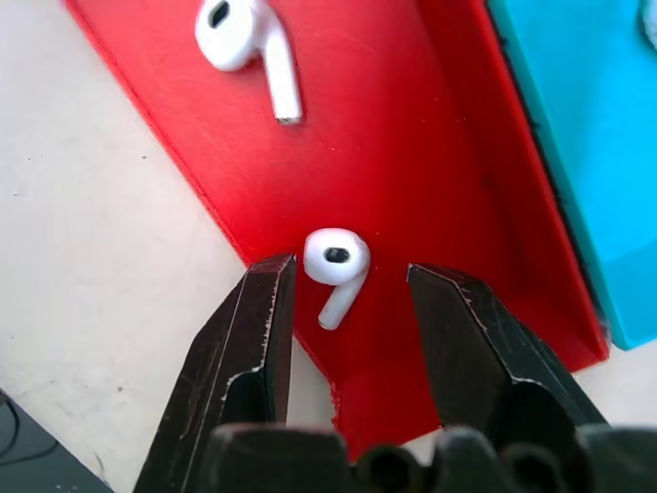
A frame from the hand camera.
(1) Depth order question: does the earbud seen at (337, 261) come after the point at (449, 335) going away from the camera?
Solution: yes
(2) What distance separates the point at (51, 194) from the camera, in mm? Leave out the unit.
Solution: 105
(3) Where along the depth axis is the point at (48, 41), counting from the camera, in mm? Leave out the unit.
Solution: 93
